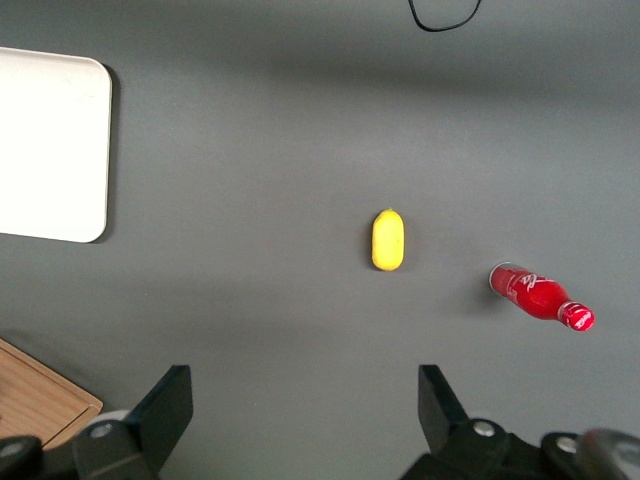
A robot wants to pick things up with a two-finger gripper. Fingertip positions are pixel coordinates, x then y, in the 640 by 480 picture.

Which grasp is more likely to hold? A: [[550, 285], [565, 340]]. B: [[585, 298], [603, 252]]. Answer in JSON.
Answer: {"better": "A", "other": "misses"}

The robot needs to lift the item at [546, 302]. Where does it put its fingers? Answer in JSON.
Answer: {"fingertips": [[548, 326], [571, 289]]}

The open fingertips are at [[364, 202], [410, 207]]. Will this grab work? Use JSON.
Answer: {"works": false, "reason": "slips"}

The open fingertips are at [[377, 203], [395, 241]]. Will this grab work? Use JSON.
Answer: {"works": false, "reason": "finger_hits_object"}

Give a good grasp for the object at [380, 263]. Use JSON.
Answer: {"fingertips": [[363, 239], [407, 238]]}

